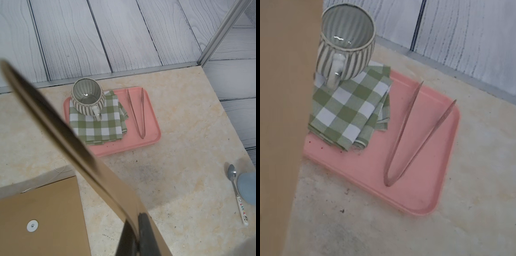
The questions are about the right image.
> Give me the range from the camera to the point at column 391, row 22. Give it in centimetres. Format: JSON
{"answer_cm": 61.7}
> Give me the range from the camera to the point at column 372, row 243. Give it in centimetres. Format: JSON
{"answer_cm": 40.4}
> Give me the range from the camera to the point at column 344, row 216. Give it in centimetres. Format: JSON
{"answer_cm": 40.5}
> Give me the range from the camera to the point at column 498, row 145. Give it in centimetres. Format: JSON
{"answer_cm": 58.4}
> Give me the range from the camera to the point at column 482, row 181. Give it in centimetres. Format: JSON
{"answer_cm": 53.2}
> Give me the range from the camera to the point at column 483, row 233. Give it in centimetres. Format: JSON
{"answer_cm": 48.6}
